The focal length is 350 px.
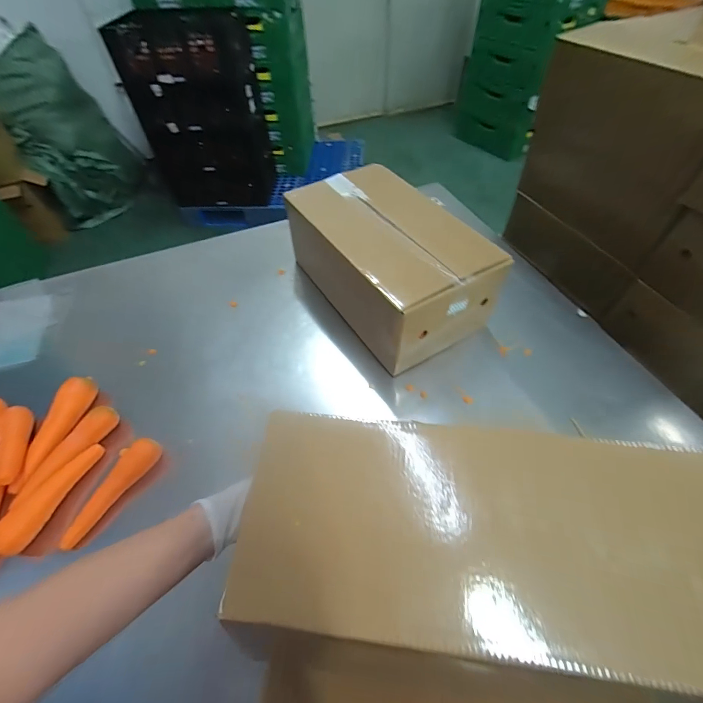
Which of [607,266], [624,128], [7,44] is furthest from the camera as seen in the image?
[7,44]

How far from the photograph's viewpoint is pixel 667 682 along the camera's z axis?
1.044ft

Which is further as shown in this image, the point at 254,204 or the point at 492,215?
the point at 254,204

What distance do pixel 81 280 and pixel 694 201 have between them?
4.090 feet

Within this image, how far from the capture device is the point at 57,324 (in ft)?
2.59

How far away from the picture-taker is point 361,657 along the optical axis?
39.8cm

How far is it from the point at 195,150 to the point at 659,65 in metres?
2.03

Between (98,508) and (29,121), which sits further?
(29,121)

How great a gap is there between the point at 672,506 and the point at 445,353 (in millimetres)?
383

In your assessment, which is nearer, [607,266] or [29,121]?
[607,266]

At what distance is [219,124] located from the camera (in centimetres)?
182.5

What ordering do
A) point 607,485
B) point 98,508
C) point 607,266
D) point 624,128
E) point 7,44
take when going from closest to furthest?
point 607,485 < point 98,508 < point 624,128 < point 607,266 < point 7,44

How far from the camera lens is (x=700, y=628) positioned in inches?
11.97

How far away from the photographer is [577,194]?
32.52 inches

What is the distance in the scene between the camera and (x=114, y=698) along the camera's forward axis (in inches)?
15.91

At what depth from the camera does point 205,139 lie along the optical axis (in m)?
1.89

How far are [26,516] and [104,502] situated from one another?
103 millimetres

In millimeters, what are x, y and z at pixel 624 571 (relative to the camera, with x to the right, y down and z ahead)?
(285, 229, 368)

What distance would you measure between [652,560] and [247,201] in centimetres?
239.2

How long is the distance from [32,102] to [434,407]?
2639mm

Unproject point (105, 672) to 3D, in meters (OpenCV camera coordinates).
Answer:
(-0.283, 0.370, 0.406)

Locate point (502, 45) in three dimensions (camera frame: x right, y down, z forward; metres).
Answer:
(0.920, -1.871, 2.156)

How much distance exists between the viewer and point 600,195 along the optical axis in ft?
2.55
